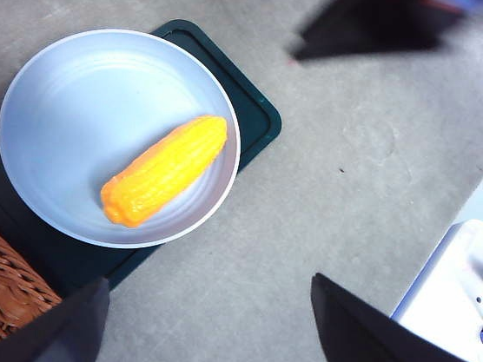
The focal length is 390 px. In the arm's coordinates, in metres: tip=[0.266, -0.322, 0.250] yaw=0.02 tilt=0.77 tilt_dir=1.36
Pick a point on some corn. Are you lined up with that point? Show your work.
Corn: at (164, 169)
Where the gripper would land if lowered vertically: (155, 328)
Gap right in the picture ≈ -0.001 m
Gap up in the picture ≈ 0.125 m
Picture right, in the arm's axes = (cos(yaw), sin(yaw)) = (cos(0.02), sin(0.02)) = (1.000, 0.020)
Picture up, in the arm's axes = (-sin(yaw), cos(yaw)) = (-0.020, 1.000)
Move = gap right × picture right + gap up × picture up = -0.001 × (1.000, 0.020) + 0.125 × (-0.020, 1.000) = (-0.004, 0.125) m
Goal = tip + move = (0.266, -0.322) + (-0.004, 0.125) = (0.262, -0.197) m
Distance to move = √((-0.004)² + 0.125²) = 0.125 m
Lined up (within 0.02 m)? 0.125 ≥ 0.02, so no
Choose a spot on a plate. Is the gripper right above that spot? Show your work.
Plate: at (101, 95)
Where the gripper would land if lowered vertically: (155, 328)
Gap right in the picture ≈ -0.063 m
Gap up in the picture ≈ 0.208 m
Picture right, in the arm's axes = (cos(yaw), sin(yaw)) = (cos(0.02), sin(0.02)) = (1.000, 0.020)
Picture up, in the arm's axes = (-sin(yaw), cos(yaw)) = (-0.020, 1.000)
Move = gap right × picture right + gap up × picture up = -0.063 × (1.000, 0.020) + 0.208 × (-0.020, 1.000) = (-0.067, 0.207) m
Goal = tip + move = (0.266, -0.322) + (-0.067, 0.207) = (0.199, -0.115) m
Distance to move = √((-0.067)² + 0.207²) = 0.218 m
Lined up (within 0.02 m)? 0.218 ≥ 0.02, so no
